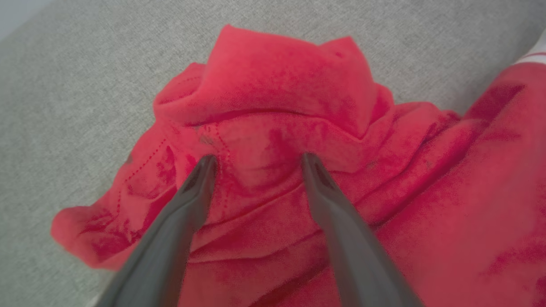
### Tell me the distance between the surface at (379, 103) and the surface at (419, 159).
3.2 cm

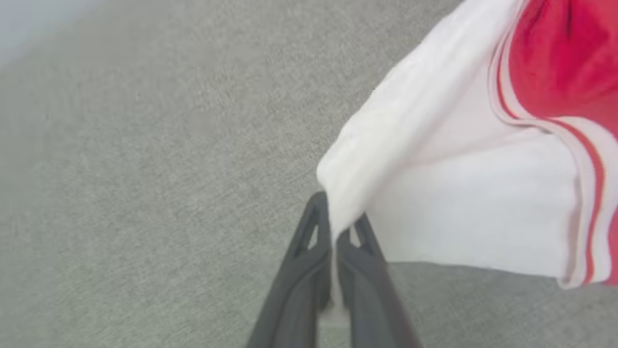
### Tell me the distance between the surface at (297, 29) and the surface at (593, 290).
20.8 cm

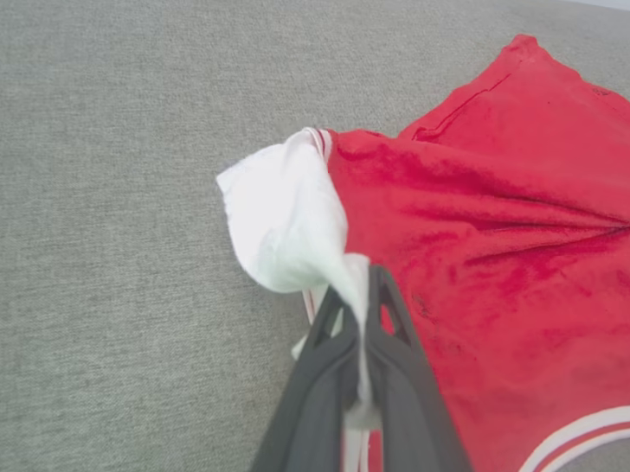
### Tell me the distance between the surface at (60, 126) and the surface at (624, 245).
32.3 cm

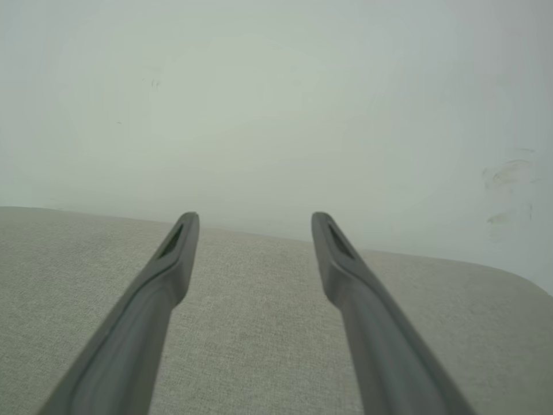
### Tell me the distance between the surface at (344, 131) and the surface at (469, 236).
35.7 cm

